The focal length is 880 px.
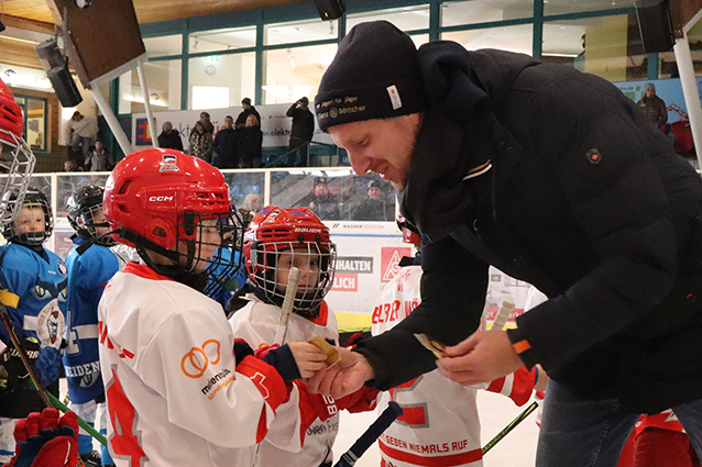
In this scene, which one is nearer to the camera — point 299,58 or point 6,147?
point 6,147

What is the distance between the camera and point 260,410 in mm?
1798

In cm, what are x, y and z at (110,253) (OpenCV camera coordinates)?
(-120, 10, 437)

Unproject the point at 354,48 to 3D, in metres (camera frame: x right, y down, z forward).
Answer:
(0.01, -0.33, 1.58)

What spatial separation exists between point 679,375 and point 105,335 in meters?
1.23

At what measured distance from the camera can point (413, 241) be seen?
2895 millimetres

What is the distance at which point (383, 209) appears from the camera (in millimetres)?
8865

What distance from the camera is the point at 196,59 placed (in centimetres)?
1639

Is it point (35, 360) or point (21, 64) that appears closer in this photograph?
point (35, 360)

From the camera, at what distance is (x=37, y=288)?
4.12 meters

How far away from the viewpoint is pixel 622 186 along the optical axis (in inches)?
58.7

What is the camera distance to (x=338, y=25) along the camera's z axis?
14737mm

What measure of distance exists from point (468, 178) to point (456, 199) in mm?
44

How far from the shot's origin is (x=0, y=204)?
1.72 metres

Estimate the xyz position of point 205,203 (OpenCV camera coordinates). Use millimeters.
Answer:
(-336, -68, 2034)

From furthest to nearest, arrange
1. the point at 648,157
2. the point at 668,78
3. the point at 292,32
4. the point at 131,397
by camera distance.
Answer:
the point at 292,32
the point at 668,78
the point at 131,397
the point at 648,157

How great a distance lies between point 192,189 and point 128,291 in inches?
10.9

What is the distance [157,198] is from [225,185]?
191 mm

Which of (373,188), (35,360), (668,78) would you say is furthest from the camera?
(668,78)

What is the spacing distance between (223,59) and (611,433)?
49.7 ft

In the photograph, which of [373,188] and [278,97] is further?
[278,97]

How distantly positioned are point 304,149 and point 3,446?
31.9 feet

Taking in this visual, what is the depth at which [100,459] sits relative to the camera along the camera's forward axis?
452 cm
